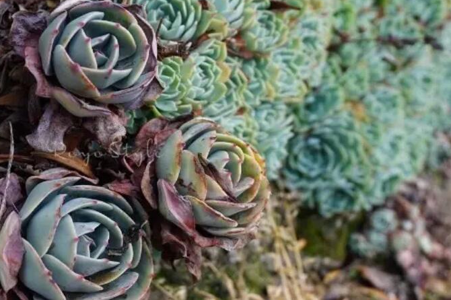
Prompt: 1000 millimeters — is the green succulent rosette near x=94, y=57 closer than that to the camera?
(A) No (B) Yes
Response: (B)

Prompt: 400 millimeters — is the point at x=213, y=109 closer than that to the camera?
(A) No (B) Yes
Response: (A)

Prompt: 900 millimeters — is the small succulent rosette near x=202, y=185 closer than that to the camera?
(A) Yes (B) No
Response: (A)

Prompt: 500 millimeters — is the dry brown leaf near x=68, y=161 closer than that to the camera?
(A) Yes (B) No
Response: (B)

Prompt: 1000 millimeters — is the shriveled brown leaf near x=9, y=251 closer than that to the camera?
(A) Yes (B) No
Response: (A)

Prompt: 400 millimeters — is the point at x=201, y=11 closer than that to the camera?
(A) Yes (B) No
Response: (B)

